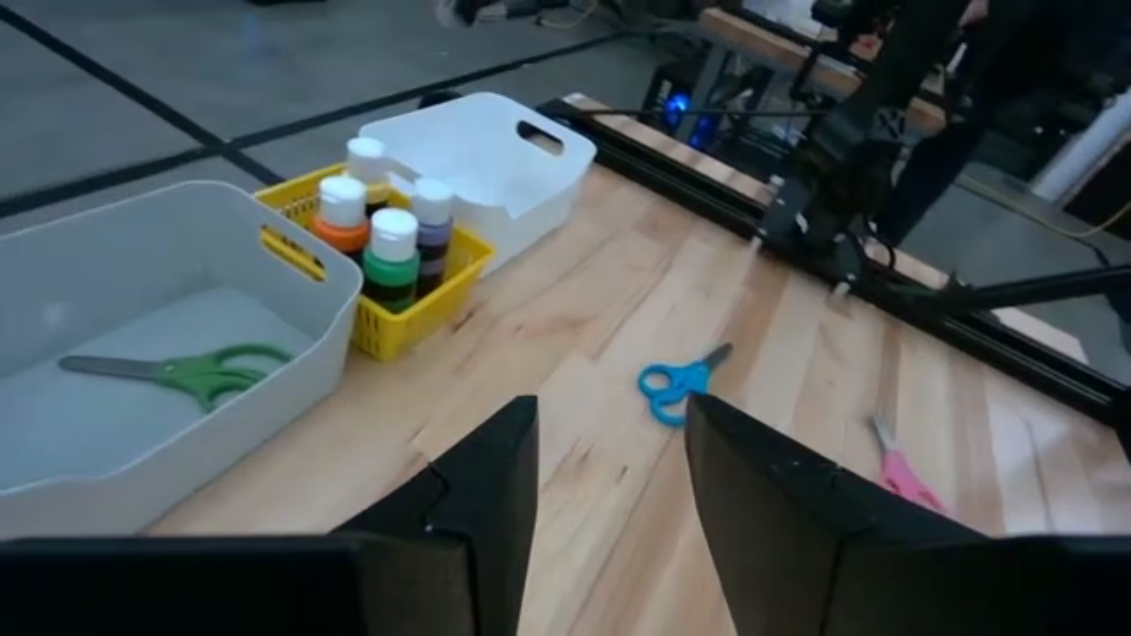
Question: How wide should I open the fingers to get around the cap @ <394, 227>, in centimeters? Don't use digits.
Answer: three centimetres

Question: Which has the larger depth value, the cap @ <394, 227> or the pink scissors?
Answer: the pink scissors

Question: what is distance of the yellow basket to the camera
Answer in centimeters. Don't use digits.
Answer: thirty-six centimetres

